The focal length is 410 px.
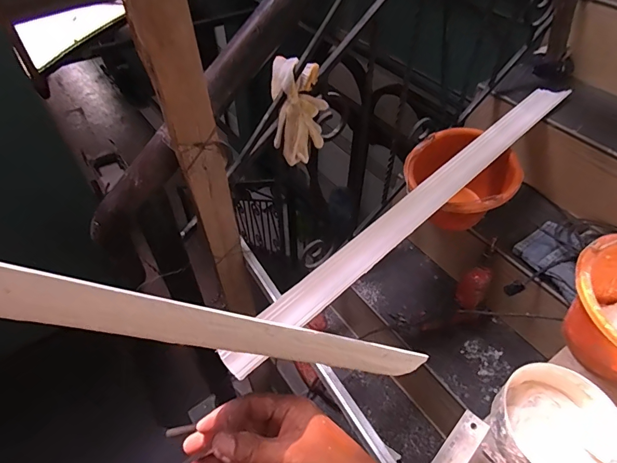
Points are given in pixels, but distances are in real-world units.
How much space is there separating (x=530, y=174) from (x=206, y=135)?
0.913 m

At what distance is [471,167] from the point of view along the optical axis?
91.0 centimetres

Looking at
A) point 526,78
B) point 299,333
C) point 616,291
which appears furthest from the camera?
point 526,78

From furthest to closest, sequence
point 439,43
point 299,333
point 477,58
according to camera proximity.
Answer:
point 477,58
point 439,43
point 299,333

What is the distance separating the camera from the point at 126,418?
189.7 cm

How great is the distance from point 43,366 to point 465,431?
2015 mm

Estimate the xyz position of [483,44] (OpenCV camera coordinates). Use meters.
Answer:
(0.416, -0.444, 0.963)

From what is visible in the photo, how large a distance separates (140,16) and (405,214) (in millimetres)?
588

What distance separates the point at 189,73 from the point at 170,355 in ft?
5.864

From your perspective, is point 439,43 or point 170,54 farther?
point 439,43

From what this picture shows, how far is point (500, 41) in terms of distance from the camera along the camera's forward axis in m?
1.001

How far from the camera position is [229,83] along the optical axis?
600 millimetres

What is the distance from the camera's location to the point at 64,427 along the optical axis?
1.864 metres

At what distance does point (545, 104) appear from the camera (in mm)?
1034

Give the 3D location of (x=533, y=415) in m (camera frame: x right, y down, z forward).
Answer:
(0.358, 0.294, 0.646)

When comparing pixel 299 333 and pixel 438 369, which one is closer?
pixel 299 333

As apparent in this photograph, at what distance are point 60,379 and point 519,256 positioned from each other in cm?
203.8

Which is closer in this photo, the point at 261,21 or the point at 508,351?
the point at 261,21

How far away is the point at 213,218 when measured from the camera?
2.289 ft

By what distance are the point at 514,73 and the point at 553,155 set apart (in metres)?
0.244

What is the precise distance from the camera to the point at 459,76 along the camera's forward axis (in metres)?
0.981

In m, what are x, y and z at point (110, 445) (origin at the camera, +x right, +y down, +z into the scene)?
(-0.900, 0.973, 1.841)

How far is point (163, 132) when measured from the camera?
0.608m
